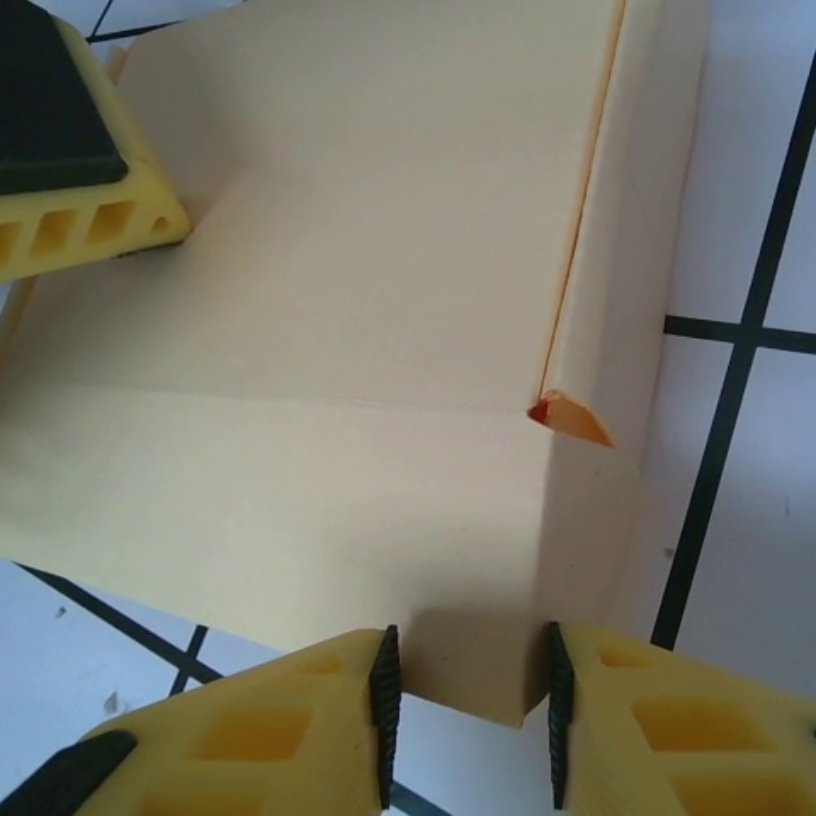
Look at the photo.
Along where the gripper points, the separation between its tips and the paper box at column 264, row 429 is 31 mm.
The off-center distance of the paper box from the gripper centerline is 34 mm left.
